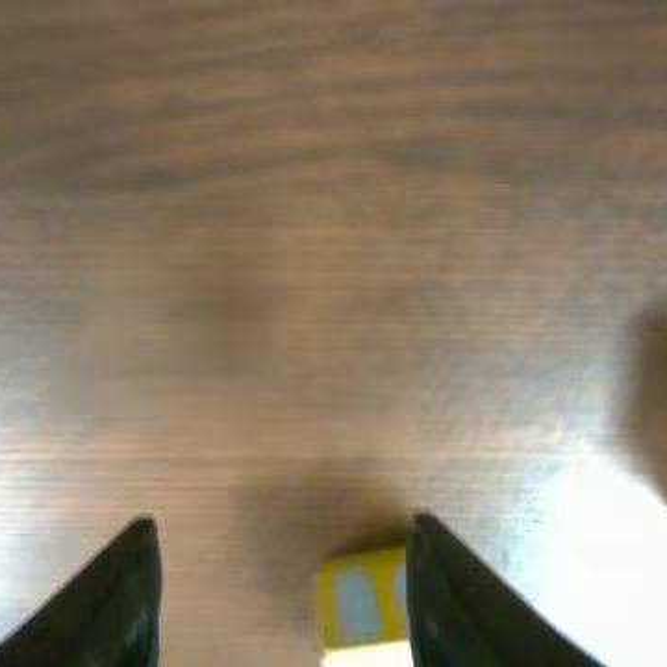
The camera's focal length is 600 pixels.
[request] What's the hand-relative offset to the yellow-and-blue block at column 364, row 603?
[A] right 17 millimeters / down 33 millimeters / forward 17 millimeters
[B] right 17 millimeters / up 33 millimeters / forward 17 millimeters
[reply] [A] right 17 millimeters / down 33 millimeters / forward 17 millimeters
